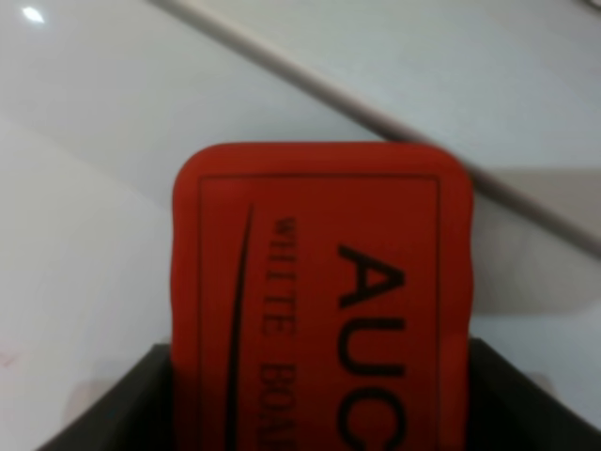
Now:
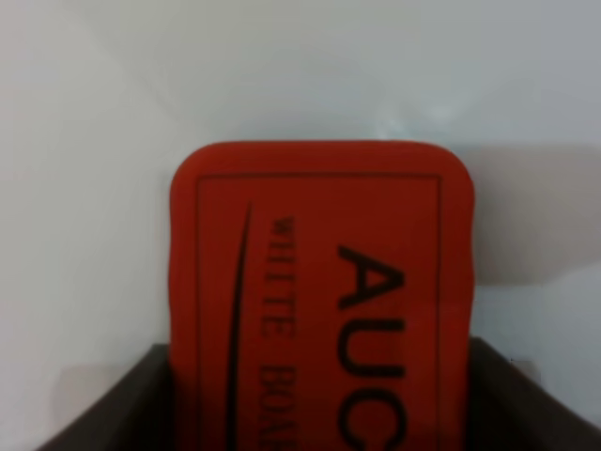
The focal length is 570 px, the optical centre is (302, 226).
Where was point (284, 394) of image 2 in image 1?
moved
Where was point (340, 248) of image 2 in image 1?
moved
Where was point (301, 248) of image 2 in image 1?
moved
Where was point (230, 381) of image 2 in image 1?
moved
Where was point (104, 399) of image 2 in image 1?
on the gripper
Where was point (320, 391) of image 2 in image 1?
moved
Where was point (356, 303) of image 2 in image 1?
moved
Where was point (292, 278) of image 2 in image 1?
moved
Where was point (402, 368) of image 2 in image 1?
moved
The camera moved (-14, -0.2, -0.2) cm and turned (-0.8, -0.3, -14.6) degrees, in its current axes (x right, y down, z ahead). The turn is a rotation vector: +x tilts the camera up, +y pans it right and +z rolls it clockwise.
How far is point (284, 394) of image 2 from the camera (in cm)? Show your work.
Match in image 1: it moved, so can't triangulate
Estimated depth ≈ 10.5 cm
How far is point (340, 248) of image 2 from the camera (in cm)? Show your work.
Match in image 1: it moved, so can't triangulate
Estimated depth ≈ 10.3 cm
